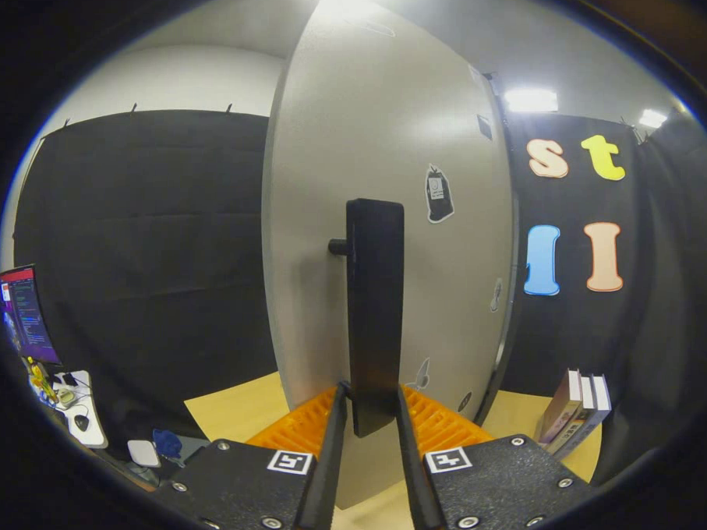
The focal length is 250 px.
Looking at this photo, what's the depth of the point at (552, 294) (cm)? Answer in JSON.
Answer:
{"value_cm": 64.6}
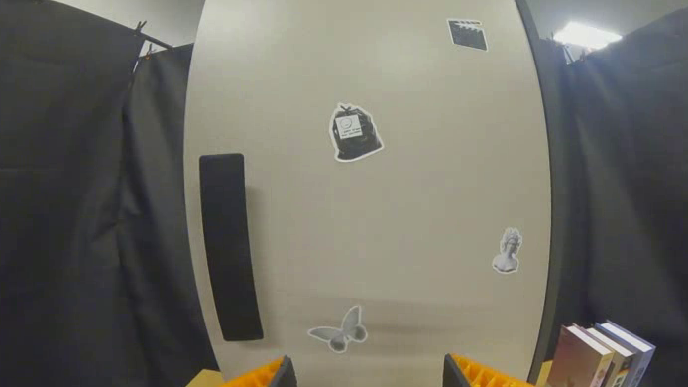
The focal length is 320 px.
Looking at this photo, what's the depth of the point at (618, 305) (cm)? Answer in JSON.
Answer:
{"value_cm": 62.2}
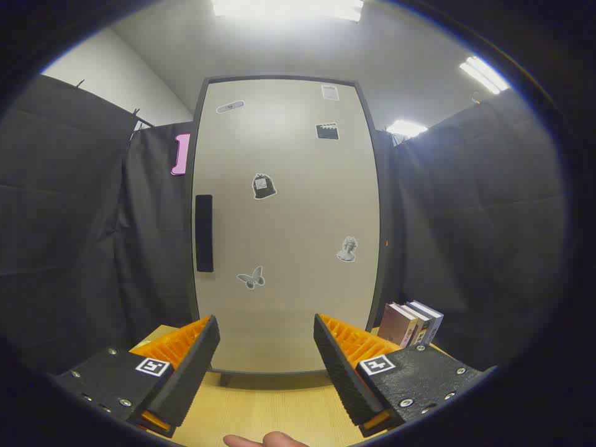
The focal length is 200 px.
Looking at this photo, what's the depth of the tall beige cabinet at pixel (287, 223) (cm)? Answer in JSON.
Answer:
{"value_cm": 32.8}
